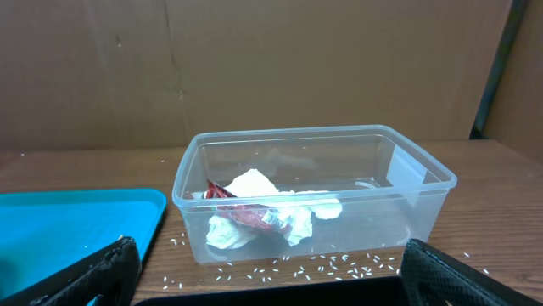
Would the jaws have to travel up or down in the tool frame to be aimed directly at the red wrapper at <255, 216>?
Down.
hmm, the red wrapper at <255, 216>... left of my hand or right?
Left.
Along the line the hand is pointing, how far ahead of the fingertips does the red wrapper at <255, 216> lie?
16.8 cm.
